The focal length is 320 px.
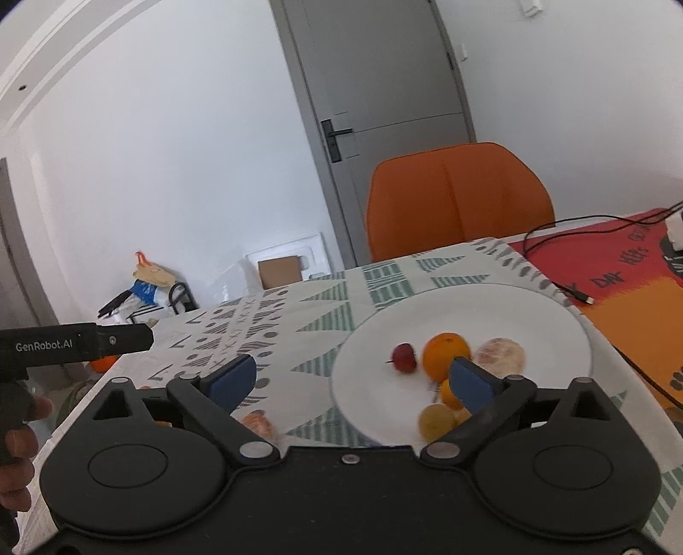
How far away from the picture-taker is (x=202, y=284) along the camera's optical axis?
1.87 meters

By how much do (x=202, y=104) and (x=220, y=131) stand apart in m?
0.21

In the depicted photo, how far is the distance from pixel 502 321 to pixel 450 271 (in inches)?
6.78

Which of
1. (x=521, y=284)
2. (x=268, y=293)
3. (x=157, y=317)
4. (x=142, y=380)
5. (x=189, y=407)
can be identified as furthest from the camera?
(x=157, y=317)

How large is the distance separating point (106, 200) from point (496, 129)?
7.810 feet

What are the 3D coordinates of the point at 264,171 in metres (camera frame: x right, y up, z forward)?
(-0.475, 0.603, 1.628)

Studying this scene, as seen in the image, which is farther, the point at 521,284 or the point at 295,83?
the point at 295,83

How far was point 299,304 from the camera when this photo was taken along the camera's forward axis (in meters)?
0.47

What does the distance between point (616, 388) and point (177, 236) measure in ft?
6.79

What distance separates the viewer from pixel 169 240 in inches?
69.39

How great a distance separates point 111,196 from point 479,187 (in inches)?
84.41

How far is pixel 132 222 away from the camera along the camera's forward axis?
5.593 ft

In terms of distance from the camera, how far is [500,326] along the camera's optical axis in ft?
0.90

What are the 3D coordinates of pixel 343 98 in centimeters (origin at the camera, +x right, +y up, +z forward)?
(-4.0, 96.3, 147.6)

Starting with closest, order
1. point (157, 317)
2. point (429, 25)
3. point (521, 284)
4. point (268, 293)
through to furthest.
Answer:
point (521, 284), point (268, 293), point (429, 25), point (157, 317)

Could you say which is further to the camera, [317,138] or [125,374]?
[317,138]

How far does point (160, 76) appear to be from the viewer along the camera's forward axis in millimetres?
1361

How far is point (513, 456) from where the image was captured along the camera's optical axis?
0.05m

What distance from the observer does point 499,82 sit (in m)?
1.06

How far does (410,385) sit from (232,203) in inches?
66.74

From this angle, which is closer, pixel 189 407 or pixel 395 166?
pixel 189 407

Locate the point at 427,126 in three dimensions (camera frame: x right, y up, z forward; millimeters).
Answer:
(404, 835, 1530)

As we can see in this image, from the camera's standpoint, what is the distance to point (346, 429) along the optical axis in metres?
0.24
